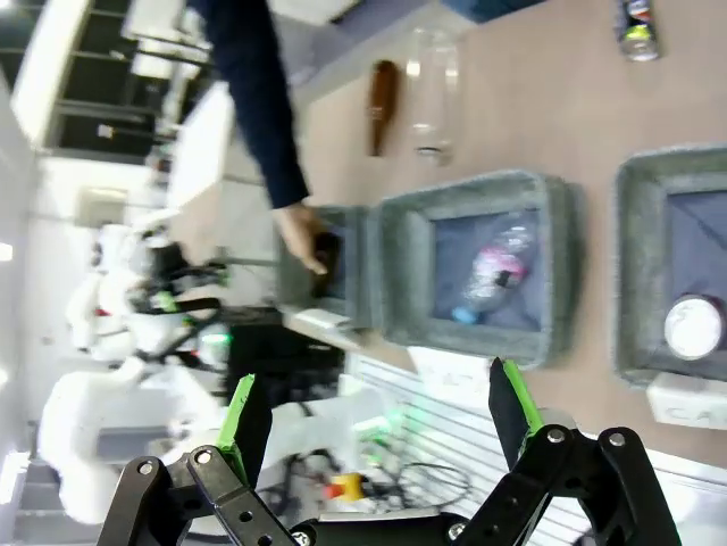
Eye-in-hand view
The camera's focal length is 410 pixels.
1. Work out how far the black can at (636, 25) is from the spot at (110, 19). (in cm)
623.5 cm.
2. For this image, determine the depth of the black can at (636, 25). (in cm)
33.9 cm.
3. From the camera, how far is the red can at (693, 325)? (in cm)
25.2 cm.
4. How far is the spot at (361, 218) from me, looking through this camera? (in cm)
69.0 cm.
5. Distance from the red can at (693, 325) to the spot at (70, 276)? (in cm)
566.0 cm.
